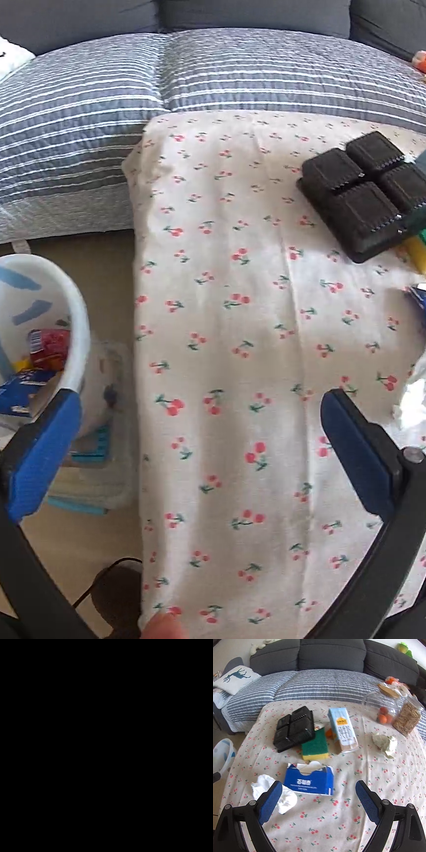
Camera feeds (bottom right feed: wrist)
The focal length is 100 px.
The depth of the torn blue tissue box at (308, 781) is 19.4 cm.
In the real scene, the counter at (384, 786) and the green-and-yellow sponge at (315, 745) are separated by 19.5 cm, point to point.
The camera sees the green-and-yellow sponge at (315, 745) at a depth of 23.4 cm.
The picture puts the counter at (384, 786) at a depth of 19.1 cm.
Taking depth into account, the black tray at (294, 728) and the torn blue tissue box at (308, 781) are 12.4 cm apart.
Of the black tray at (294, 728) and the crumpled white tissue at (288, 800), the more distant from the viewpoint is the black tray.
The camera sees the point at (308, 824) at a depth of 15.3 cm.
